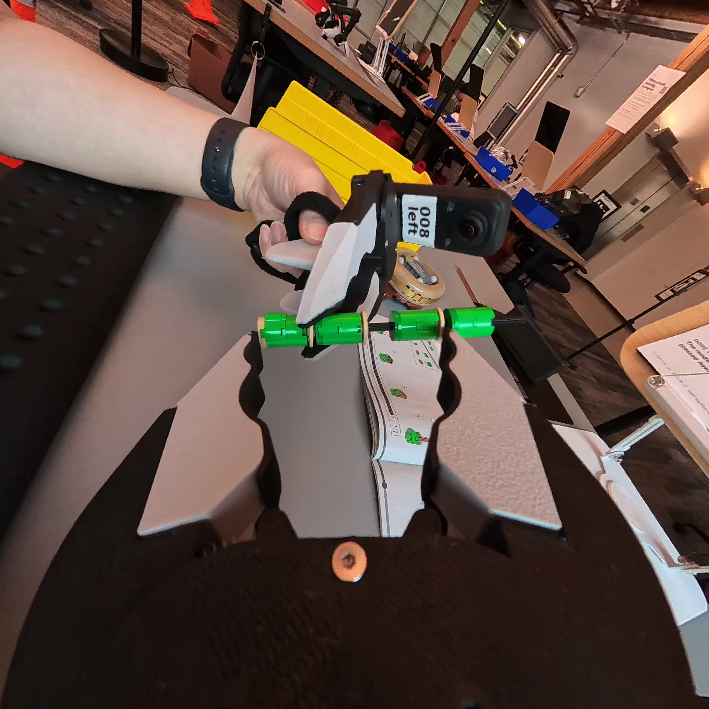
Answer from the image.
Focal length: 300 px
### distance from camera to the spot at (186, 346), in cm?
I'd say 22.7cm.

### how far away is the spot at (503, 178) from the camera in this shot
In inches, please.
It's roughly 103.3in from the lens.

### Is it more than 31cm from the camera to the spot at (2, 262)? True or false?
False.

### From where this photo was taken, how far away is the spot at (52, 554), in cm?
About 13.5cm from the camera.

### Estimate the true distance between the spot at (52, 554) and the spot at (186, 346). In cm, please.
Looks like 13.4cm.

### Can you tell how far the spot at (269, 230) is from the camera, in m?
That's 0.226m.

